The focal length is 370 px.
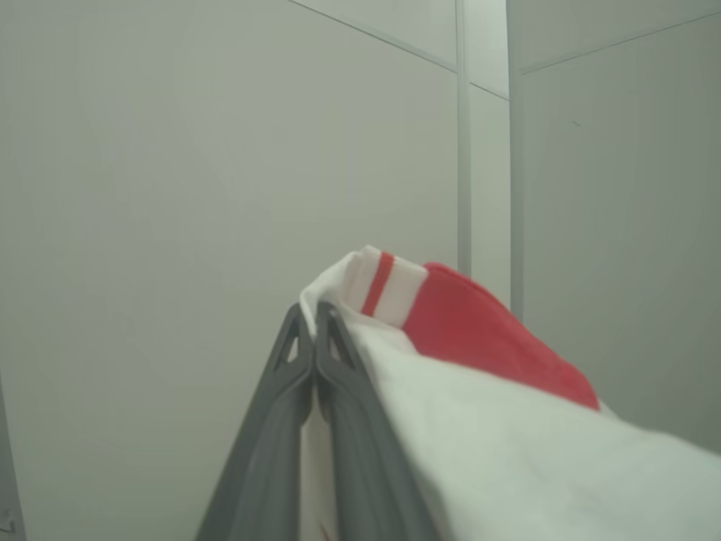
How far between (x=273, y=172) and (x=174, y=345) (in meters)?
0.32

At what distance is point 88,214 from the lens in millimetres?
431

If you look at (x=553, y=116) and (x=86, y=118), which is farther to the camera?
(x=553, y=116)

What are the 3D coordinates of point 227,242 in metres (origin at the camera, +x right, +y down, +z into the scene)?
(-0.210, -0.045, 0.567)

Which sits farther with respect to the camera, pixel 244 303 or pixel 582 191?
pixel 582 191

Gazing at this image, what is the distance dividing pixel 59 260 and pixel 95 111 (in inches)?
7.58

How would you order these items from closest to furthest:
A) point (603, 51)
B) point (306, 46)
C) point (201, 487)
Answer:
point (201, 487), point (306, 46), point (603, 51)

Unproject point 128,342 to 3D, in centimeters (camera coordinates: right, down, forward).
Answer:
(-31.9, 9.9, 46.9)

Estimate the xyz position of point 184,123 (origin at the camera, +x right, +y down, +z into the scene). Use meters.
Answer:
(-0.253, -0.212, 0.511)

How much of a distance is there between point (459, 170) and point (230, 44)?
0.63 metres

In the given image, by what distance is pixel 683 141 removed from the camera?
699 mm

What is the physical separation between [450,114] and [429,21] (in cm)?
21.0

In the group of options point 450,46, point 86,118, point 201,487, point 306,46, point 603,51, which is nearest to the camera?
point 86,118

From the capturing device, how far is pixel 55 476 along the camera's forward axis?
16.14 inches

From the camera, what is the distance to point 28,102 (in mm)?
381

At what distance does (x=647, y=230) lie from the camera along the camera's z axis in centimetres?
76.6

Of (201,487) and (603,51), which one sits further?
(603,51)

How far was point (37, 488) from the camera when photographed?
39.7 cm

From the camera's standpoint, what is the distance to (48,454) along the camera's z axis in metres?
0.41

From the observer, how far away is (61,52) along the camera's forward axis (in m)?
0.40

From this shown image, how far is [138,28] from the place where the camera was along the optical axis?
0.46m

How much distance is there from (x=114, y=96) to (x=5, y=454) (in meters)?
0.47

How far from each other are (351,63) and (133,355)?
64.5 centimetres
